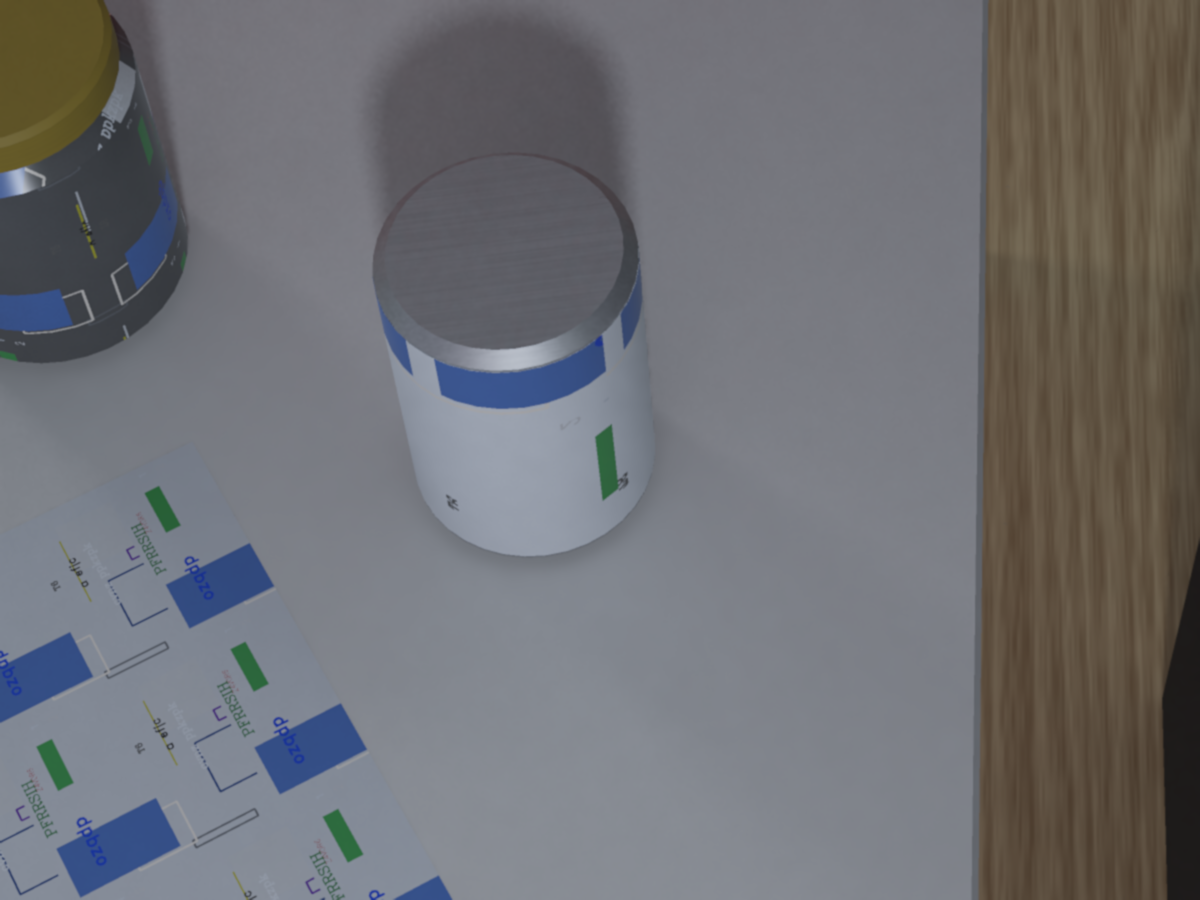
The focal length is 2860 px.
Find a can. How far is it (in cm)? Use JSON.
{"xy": [519, 351], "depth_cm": 77.1}
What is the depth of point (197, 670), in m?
0.85
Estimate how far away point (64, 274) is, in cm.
86.9
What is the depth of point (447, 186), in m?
0.80
